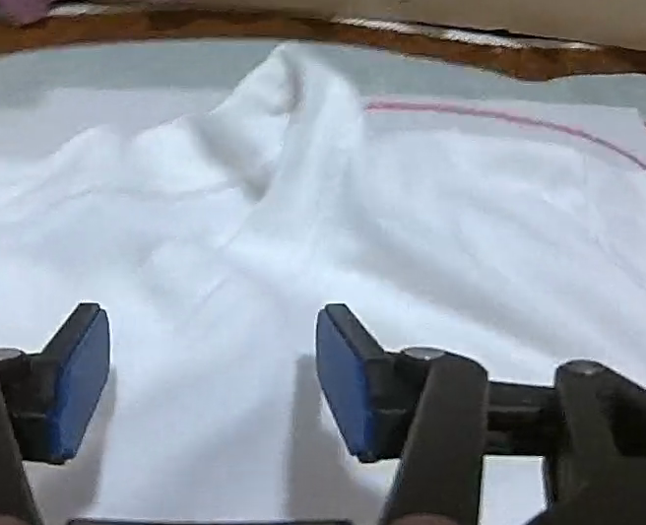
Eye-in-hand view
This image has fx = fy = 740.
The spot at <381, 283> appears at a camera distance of 24 cm.
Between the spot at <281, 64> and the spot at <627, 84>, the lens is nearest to the spot at <281, 64>.
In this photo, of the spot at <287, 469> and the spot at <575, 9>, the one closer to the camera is the spot at <287, 469>.
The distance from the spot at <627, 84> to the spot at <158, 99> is 25 cm.
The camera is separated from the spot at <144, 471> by 19 cm.
